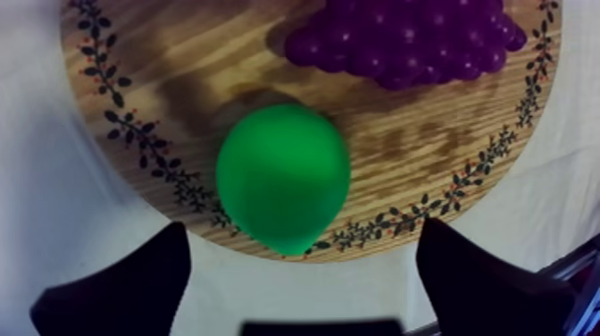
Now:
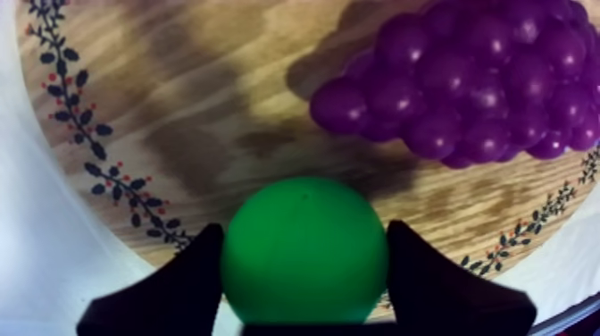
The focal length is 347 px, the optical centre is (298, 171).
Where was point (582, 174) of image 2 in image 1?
[519, 119]
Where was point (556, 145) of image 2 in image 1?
[468, 65]
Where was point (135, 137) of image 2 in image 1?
[149, 87]
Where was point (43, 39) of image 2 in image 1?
[82, 10]
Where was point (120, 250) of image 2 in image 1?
[124, 201]
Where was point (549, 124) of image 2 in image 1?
[458, 48]
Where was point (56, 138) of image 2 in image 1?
[83, 90]
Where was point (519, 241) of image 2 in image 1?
[471, 181]
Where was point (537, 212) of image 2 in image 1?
[482, 153]
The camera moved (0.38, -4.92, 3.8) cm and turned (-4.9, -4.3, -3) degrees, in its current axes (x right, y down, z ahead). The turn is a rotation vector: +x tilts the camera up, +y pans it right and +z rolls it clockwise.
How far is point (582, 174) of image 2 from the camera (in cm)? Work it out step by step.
Match in image 1: (519, 119)
Lens distortion: too large to triangulate
Estimated depth ≈ 16.5 cm
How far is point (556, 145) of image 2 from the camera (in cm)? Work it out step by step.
Match in image 1: (468, 65)
Lens distortion: too large to triangulate
Estimated depth ≈ 9.9 cm
